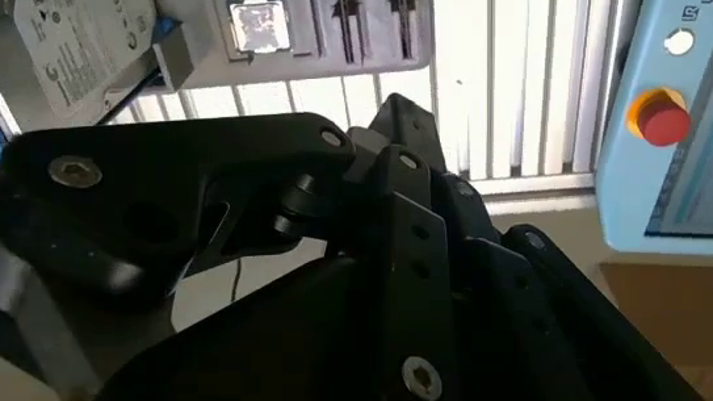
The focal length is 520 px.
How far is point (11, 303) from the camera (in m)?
0.069
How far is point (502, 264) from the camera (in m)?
0.092
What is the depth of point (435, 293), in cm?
7.8
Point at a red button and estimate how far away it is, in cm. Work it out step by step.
Location: (663, 118)
Edge pixels: (645, 105), (681, 141)
Size in pixels = sqrt((681 - 645)**2 + (141 - 105)**2) = 51 px
Physical size ~ 3.2 cm
Depth = focal length * physical size / size in pixels = 520 * 3.2 / 51 = 32.6 cm
